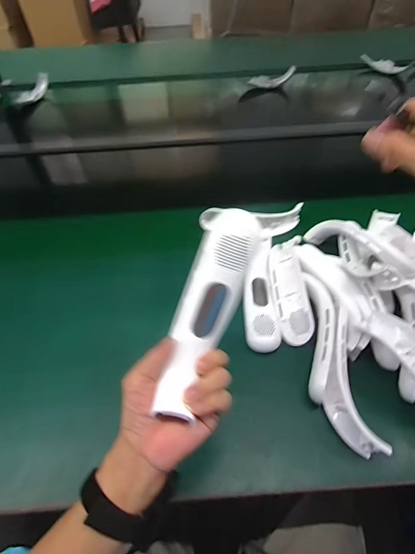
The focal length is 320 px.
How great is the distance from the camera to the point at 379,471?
38.4cm

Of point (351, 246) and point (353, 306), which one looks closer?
point (353, 306)

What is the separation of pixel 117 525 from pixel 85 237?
66.3 centimetres

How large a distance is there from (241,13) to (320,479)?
1849 millimetres

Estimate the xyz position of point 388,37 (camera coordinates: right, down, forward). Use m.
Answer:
(0.843, -1.119, 1.497)

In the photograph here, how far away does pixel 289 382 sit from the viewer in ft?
1.483

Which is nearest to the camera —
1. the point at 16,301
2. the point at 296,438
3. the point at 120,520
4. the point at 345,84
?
the point at 120,520

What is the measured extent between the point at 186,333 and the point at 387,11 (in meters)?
2.012

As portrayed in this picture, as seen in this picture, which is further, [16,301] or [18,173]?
[18,173]

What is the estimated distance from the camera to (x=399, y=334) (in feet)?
1.393

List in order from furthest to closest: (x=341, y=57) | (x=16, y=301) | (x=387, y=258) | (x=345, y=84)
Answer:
(x=345, y=84) > (x=341, y=57) > (x=16, y=301) > (x=387, y=258)

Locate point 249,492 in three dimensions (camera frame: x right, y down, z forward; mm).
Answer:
(49, 253, 378)

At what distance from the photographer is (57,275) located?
0.752 meters

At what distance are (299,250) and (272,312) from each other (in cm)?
12.6

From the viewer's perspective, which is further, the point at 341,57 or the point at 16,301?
the point at 341,57

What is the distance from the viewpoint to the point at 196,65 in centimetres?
171.3

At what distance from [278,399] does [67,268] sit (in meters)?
0.576

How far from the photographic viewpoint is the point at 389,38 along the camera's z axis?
1.495m

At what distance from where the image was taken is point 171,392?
0.300 meters

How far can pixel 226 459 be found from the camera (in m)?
0.408

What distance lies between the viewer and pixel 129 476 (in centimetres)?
28.5

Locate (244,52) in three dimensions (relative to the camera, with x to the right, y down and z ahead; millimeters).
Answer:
(190, -1151, 1646)

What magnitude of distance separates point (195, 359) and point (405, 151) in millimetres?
258
